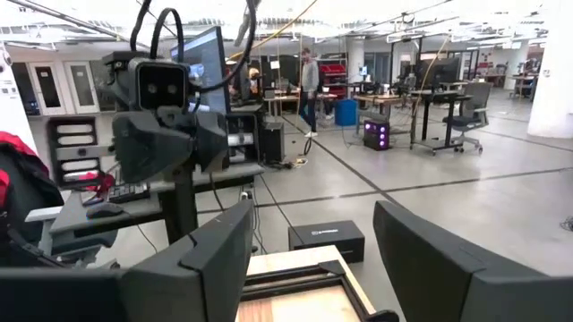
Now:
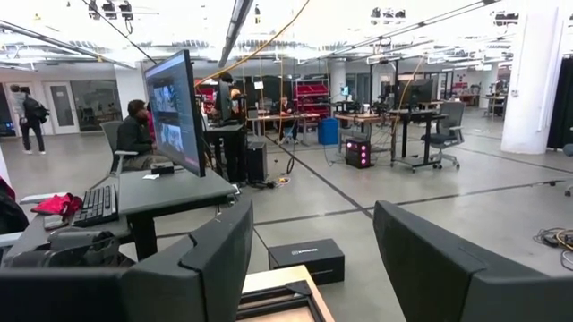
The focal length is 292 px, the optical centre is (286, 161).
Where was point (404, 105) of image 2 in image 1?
[426, 85]
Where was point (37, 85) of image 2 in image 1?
[58, 65]
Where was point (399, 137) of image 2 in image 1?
[420, 119]
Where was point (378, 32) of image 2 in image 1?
[401, 9]
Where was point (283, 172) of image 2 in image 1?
[300, 153]
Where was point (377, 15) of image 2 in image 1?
out of view
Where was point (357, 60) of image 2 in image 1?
[377, 38]
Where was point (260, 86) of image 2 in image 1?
[277, 65]
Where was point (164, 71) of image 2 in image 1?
[192, 49]
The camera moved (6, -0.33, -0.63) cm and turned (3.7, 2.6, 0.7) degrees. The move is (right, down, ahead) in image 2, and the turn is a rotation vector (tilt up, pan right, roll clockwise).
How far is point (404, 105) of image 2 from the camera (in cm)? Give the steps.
In image 1: (426, 85)
Lens distortion: small
With the camera's turn undone = (426, 85) rotated by (-3.7, -2.6, -0.7) degrees = (407, 105)
Parallax in x = 407 - 404 = 3 px, too small to triangulate
Estimated depth ≈ 479.9 cm
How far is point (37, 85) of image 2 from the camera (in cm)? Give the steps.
In image 1: (58, 65)
Lens distortion: small
With the camera's turn undone = (58, 65) rotated by (-3.7, -2.6, -0.7) degrees = (39, 85)
Parallax in x = 39 - 37 = 2 px, too small to triangulate
Estimated depth ≈ 514.2 cm
